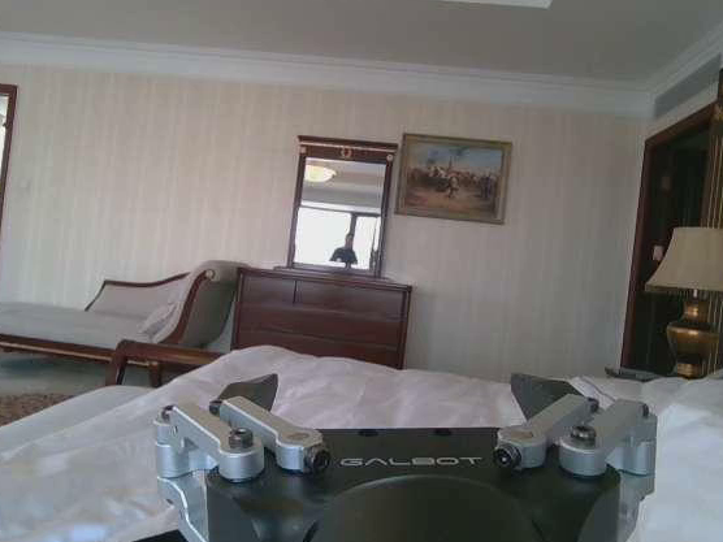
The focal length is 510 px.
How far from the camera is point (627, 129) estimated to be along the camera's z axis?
3.616 meters

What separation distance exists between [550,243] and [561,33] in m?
1.392

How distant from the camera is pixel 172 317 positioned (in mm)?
3167

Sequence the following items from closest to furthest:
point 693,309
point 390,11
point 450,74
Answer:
point 693,309 → point 390,11 → point 450,74

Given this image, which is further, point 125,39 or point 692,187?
point 125,39

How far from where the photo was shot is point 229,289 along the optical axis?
3.434 m

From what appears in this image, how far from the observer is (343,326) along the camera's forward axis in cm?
331.2

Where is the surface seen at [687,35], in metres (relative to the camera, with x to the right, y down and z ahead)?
(1.864, -1.348, 2.876)

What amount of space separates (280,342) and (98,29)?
2601 mm

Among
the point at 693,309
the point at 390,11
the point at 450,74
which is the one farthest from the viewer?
the point at 450,74

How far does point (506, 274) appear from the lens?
367.6 cm

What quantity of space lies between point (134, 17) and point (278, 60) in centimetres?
98.8

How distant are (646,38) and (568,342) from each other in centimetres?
200.6

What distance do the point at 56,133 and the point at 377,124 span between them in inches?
97.12

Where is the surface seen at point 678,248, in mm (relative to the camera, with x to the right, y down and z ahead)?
(1485, -104, 2370)

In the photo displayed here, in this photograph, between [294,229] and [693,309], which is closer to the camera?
[693,309]

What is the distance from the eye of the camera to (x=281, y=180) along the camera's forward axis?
380.8 centimetres

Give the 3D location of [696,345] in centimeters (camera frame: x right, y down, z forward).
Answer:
(153.7, 34.0, 232.0)

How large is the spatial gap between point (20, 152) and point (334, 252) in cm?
256.7

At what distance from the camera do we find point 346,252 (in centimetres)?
374.6

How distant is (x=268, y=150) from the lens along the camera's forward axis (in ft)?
12.522

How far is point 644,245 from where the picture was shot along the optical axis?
11.339 feet
